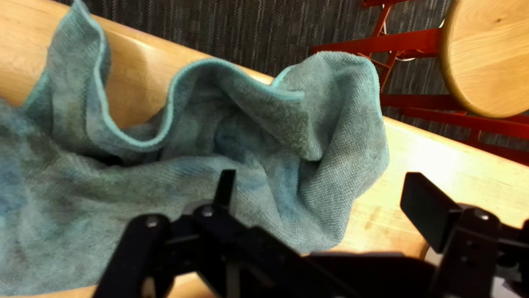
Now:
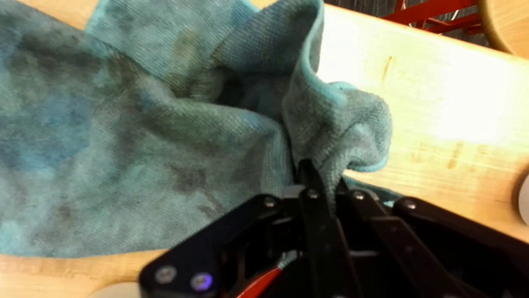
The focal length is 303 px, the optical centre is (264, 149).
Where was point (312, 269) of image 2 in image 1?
on the gripper
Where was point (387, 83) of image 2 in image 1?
hidden
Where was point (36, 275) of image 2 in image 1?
out of view
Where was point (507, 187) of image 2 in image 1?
[417, 248]
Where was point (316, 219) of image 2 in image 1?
on the gripper
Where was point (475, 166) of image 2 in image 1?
[389, 228]
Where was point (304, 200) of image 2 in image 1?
on the gripper
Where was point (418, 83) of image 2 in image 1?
hidden
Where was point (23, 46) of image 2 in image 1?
out of view
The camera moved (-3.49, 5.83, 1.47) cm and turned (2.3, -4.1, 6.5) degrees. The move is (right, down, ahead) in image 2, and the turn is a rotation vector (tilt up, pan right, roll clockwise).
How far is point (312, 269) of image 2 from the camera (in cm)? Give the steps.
Same point in image 1: it moves with the camera, so can't triangulate
Depth by eye ≈ 7.7 cm
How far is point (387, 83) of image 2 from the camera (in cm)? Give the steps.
Same point in image 1: hidden, so can't triangulate
Depth by eye ≈ 23.9 cm
